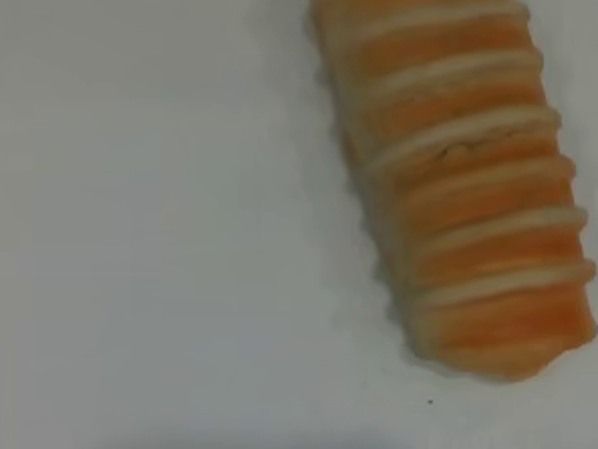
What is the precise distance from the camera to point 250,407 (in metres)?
0.352

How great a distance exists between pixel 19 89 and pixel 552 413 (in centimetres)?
18.1

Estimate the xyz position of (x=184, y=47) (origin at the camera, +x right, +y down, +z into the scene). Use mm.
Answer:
(-33, -52, 378)

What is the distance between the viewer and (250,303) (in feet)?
1.181

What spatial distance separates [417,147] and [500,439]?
0.298ft

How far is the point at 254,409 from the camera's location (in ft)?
1.155

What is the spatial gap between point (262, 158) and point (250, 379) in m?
0.066

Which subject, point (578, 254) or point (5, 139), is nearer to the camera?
point (578, 254)

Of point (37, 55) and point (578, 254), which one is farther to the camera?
point (37, 55)

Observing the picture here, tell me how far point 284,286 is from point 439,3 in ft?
0.303

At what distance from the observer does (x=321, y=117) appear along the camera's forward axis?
37.4 centimetres

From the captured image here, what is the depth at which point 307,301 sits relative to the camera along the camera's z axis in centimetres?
36.0

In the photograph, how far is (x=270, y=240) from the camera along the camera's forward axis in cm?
36.5

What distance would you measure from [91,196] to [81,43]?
0.151 ft

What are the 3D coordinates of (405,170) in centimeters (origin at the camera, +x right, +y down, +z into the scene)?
(2.8, -1.5, 32.8)

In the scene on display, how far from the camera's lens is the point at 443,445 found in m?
0.351

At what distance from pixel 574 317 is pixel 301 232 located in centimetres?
8.6

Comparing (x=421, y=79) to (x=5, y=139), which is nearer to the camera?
(x=421, y=79)

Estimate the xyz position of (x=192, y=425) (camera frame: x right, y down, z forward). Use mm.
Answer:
(-30, 57, 351)

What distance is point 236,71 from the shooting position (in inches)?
14.82

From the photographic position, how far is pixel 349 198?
0.368m
